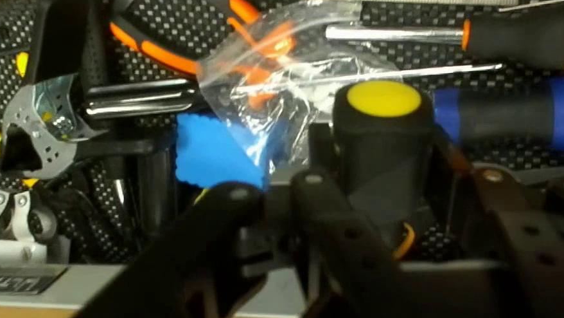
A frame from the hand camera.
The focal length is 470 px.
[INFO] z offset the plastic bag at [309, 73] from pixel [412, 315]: 21.8 centimetres
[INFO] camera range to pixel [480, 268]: 9.2 centimetres
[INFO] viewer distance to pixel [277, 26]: 28.9 centimetres
